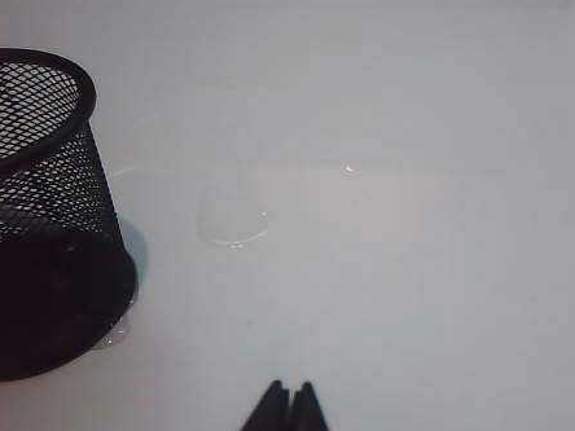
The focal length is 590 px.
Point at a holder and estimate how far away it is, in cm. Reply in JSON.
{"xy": [8, 209], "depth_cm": 20.0}
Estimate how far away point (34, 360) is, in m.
0.230
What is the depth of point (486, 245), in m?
0.295
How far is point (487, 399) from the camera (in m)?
0.227
